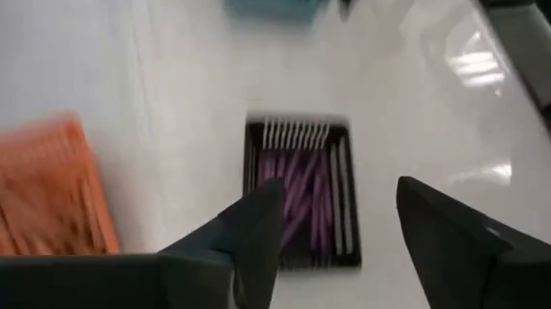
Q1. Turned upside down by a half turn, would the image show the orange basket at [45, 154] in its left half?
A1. no

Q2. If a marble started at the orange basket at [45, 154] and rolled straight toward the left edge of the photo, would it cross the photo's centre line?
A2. no

